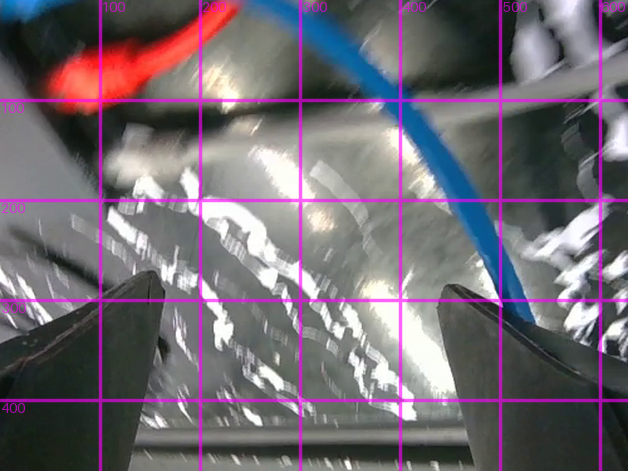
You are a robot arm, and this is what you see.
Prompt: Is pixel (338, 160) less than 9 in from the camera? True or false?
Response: True.

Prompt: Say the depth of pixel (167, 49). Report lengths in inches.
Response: 5.4 in.

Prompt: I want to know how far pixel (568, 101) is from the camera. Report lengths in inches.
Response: 4.6 in.

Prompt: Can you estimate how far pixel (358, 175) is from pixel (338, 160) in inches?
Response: 0.3 in.

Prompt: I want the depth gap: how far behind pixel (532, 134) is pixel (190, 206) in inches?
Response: 2.4 in.

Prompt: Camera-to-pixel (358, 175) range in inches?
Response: 6.0 in.

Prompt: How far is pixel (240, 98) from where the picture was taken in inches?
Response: 5.8 in.

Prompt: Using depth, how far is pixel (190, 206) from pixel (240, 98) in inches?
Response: 2.2 in.

